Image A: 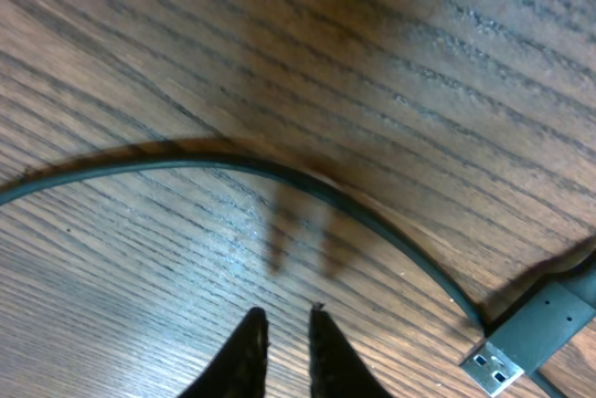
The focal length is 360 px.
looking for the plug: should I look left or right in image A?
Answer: right
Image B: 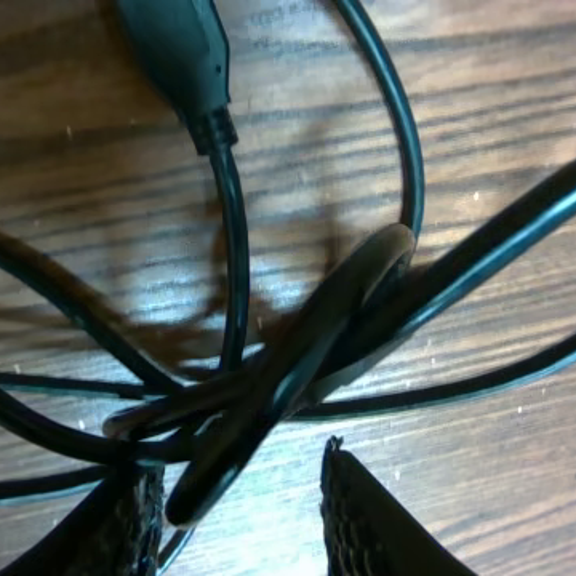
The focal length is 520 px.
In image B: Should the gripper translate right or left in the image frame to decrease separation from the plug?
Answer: left
